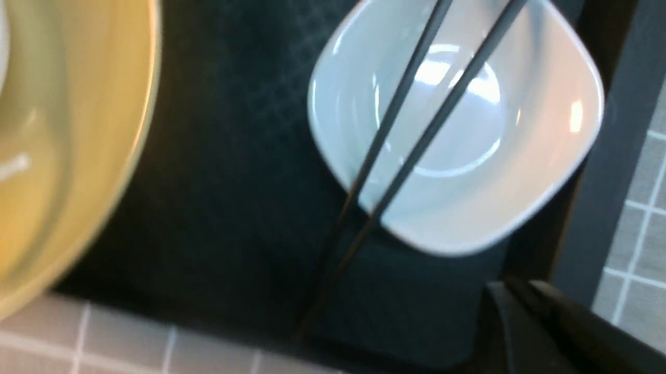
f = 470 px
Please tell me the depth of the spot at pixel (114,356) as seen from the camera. 264 mm
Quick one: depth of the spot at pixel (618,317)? 270 mm
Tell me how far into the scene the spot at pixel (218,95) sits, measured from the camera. 254 mm
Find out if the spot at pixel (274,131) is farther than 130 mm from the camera yes
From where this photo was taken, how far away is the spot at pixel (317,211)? 259 mm
